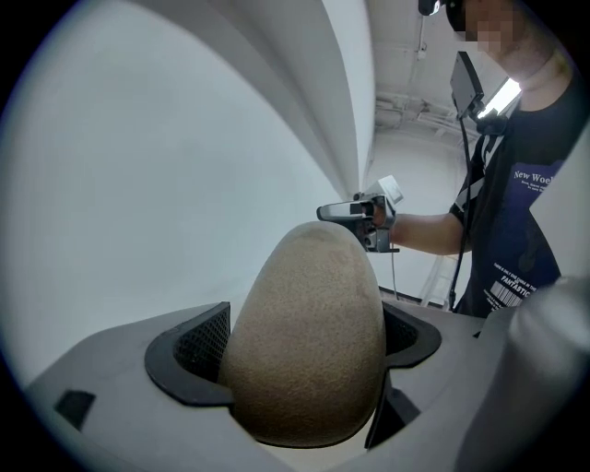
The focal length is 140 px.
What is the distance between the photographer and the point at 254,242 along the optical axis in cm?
43.2

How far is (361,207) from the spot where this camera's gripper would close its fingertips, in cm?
18.3

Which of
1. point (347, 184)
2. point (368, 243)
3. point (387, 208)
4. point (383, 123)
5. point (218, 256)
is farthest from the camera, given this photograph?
point (383, 123)

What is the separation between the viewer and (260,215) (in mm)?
420

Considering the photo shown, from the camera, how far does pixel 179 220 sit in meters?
0.212

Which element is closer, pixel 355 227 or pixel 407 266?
pixel 355 227

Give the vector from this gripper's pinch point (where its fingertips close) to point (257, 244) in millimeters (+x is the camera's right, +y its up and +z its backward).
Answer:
(-138, 23, -337)

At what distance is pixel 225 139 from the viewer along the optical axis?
0.239m

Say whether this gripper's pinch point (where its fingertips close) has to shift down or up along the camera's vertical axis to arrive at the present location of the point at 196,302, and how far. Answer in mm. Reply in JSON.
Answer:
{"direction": "down", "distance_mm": 116}

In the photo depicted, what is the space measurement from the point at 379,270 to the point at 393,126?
282.0 centimetres

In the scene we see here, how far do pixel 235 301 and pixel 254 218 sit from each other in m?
0.282

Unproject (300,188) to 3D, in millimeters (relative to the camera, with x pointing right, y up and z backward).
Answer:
(17, 212, -608)

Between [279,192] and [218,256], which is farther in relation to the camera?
[279,192]

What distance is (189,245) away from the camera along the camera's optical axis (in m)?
0.244

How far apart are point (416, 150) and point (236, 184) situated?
333.0 centimetres

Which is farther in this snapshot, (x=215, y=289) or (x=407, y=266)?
(x=407, y=266)

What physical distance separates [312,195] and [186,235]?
648 mm

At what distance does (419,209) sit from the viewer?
6.798 feet

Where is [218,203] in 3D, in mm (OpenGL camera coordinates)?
(-175, 71, -279)

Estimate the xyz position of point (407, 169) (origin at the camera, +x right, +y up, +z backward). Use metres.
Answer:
(2.097, 1.263, -2.089)

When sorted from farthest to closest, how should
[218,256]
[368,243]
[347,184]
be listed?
[347,184] → [218,256] → [368,243]

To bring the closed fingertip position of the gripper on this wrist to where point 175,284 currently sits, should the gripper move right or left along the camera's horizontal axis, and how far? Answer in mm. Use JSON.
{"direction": "left", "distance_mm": 264}

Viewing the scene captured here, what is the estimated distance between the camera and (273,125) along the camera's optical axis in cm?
34.1

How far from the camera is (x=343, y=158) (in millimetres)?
871

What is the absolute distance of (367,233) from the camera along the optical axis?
0.245 metres

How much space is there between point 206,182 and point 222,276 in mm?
244

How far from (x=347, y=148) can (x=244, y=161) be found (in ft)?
2.239
